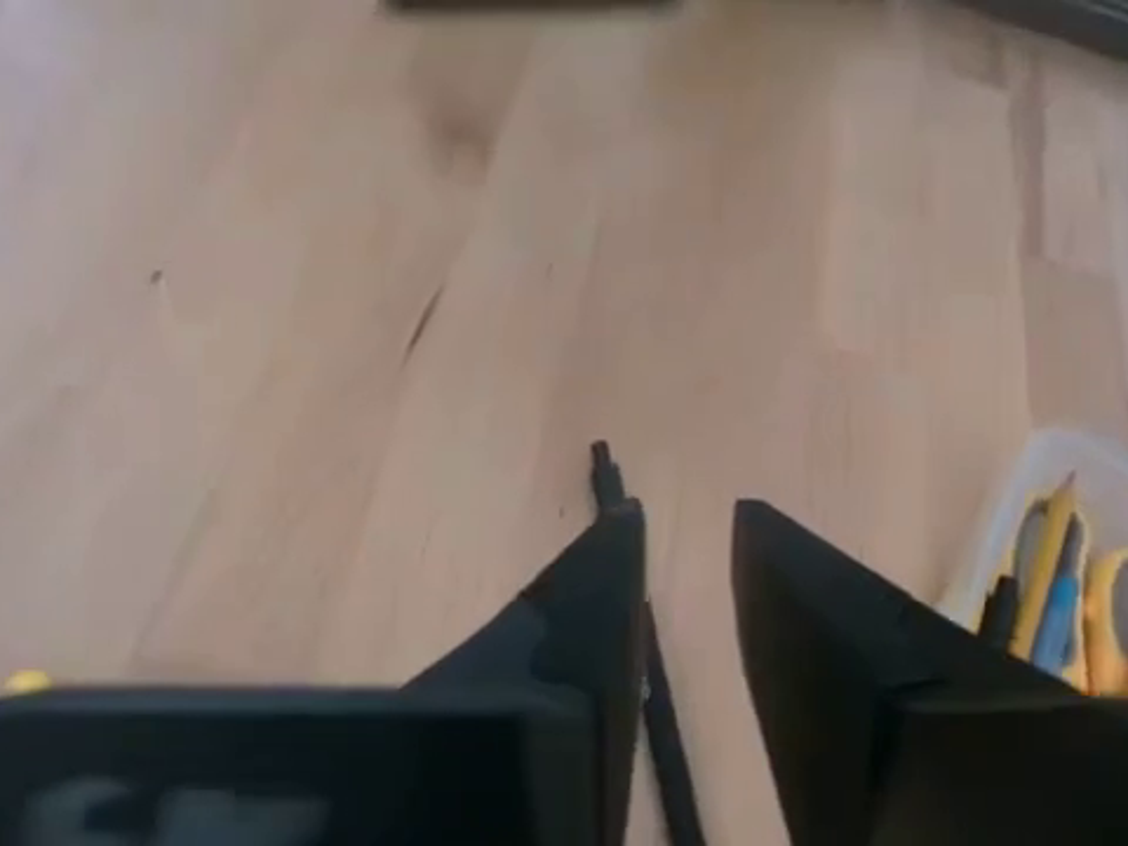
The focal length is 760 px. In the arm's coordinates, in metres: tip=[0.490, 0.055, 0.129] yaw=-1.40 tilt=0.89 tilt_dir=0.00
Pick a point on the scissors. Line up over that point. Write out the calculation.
Scissors: at (1115, 623)
Going straight down, the gripper lands at: (551, 698)
Offset right in the picture: about 0.192 m
Offset up in the picture: about 0.030 m
Picture right, in the arm's axes = (cos(yaw), sin(yaw)) = (cos(-1.40), sin(-1.40)) = (0.170, -0.985)
Picture up, in the arm's axes = (-sin(yaw), cos(yaw)) = (0.985, 0.170)
Move = offset right * picture right + offset up * picture up = 0.192 * (0.170, -0.985) + 0.030 * (0.985, 0.170) = (0.062, -0.184) m
Goal = tip + move = (0.490, 0.055) + (0.062, -0.184) = (0.552, -0.129) m
Length of the move = sqrt(0.062^2 + (-0.184)^2) = 0.194 m
Lined up to begin with (within 0.02 m)? 0.194 >= 0.02, so no
